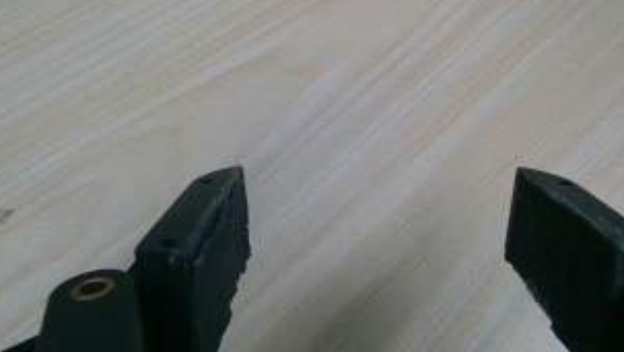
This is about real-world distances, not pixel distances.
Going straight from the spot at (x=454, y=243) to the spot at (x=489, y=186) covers 1 in.
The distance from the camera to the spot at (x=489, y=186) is 6 in.
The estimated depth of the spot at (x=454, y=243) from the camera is 6 in.
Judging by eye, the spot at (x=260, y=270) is 5 in from the camera.
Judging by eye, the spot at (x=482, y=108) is 6 in from the camera.
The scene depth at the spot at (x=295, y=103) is 6 in.
